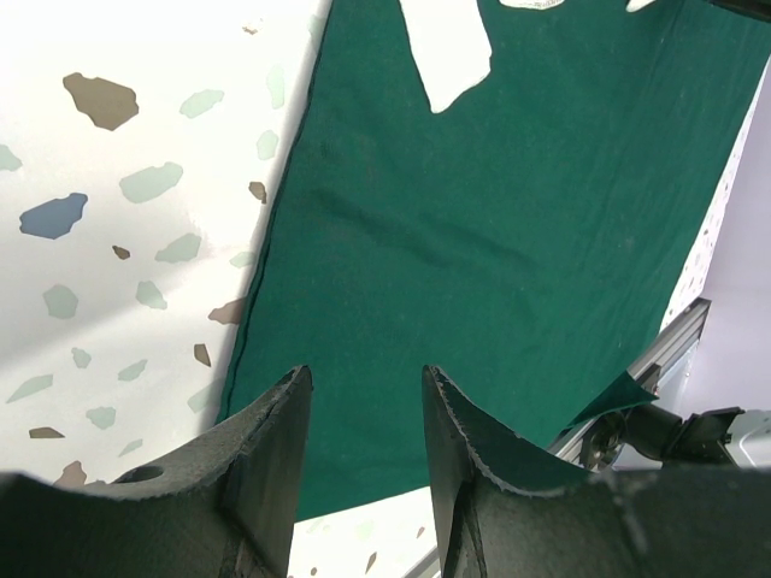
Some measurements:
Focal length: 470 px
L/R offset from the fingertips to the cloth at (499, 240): 7.7cm right
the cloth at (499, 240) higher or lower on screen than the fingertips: higher
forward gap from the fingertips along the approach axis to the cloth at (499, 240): 14.4cm
